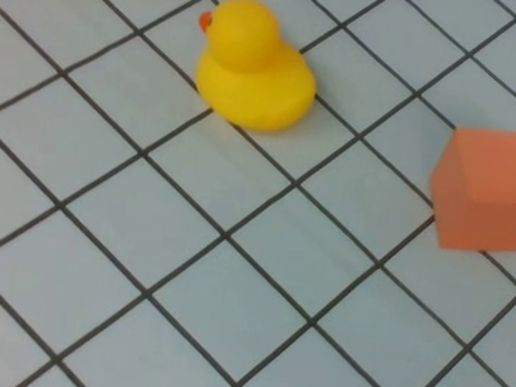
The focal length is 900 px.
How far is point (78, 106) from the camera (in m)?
0.370
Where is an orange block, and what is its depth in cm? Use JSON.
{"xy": [494, 197], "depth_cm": 35.0}
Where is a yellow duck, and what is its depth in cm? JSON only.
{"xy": [255, 78], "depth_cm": 36.8}
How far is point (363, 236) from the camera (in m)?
0.373
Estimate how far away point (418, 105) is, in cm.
41.5
